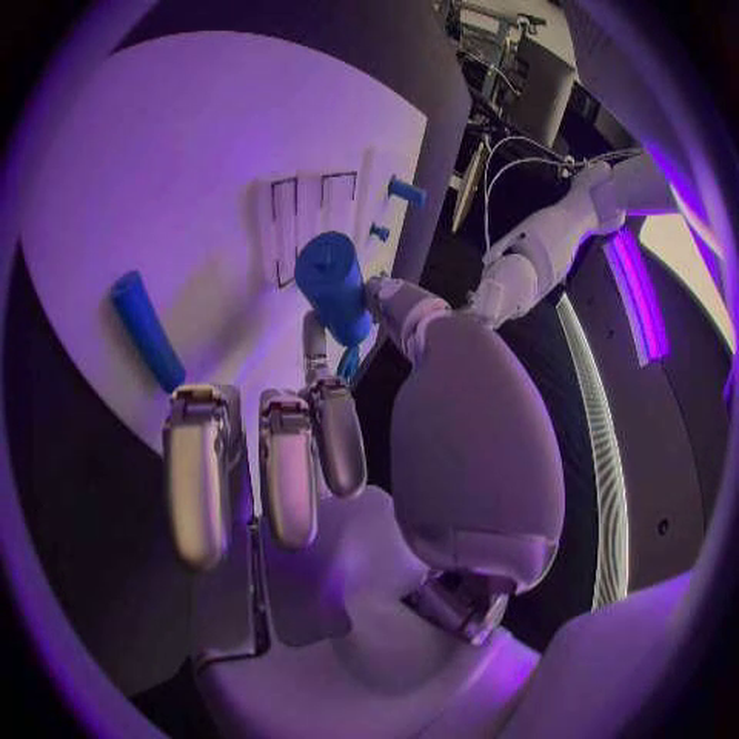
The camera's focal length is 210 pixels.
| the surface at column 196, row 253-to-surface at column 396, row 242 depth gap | 25.0 cm |
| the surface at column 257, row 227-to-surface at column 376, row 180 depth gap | 8.0 cm |
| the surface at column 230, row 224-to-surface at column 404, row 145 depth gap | 11.0 cm |
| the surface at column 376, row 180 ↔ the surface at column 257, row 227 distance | 14.4 cm |
